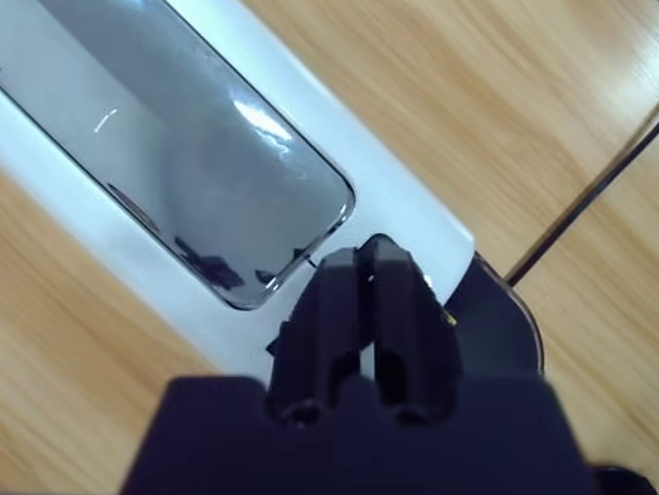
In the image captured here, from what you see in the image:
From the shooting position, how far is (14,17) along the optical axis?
13.1cm

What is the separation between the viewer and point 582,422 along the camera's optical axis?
0.343 m

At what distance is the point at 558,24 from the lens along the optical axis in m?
0.360

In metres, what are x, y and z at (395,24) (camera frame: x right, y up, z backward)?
(0.052, 0.175, -0.356)

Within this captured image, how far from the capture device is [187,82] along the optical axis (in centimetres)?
13.1

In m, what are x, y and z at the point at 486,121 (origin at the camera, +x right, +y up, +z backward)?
(0.126, 0.100, -0.354)

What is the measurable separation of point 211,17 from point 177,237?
6.7 centimetres

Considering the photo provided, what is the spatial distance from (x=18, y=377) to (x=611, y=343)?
459 mm

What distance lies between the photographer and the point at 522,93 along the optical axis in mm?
356

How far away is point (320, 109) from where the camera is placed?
5.43 inches

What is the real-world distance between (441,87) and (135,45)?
274 mm

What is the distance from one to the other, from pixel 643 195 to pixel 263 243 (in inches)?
14.20

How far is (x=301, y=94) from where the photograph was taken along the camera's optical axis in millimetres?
138

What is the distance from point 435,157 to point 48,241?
0.976 feet

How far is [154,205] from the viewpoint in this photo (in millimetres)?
129

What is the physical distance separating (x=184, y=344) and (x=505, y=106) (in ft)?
1.026

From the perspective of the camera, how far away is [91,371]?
33.4 cm

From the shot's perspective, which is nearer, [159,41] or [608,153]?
[159,41]

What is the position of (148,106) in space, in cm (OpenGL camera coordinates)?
(-5.0, 3.9, -13.0)

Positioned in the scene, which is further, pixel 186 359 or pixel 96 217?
pixel 186 359

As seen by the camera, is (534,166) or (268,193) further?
(534,166)
